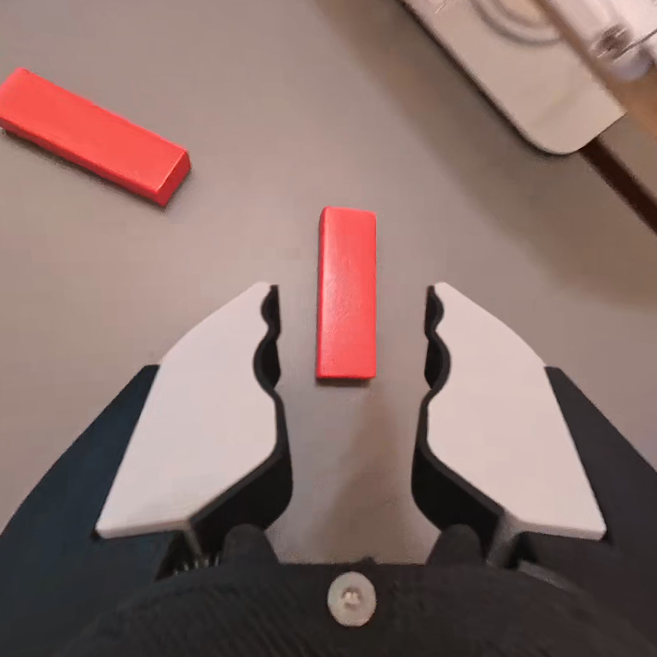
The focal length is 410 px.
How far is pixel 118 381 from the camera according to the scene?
0.669 feet

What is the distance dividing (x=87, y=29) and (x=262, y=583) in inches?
11.90

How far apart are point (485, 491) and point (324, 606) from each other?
0.100 feet

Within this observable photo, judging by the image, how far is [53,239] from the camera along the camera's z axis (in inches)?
8.37

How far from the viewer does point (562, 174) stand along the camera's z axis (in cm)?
26.3

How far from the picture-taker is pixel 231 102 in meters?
0.24

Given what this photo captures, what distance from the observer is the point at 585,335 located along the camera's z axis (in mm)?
241

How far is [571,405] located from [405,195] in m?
0.19

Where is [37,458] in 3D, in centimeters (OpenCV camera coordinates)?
(-12.7, 5.6, 19.4)

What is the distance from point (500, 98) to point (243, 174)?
179mm

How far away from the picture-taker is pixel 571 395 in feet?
0.27

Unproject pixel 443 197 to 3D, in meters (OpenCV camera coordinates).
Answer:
(0.072, -0.082, 0.248)

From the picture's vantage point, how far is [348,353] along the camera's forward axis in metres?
0.20

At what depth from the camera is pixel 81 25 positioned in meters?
0.24

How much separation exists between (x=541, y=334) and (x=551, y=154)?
5.01 inches

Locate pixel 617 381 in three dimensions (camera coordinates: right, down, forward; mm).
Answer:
(174, 31, 238)

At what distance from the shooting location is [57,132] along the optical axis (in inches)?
8.20

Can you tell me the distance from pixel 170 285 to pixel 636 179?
1.022 ft
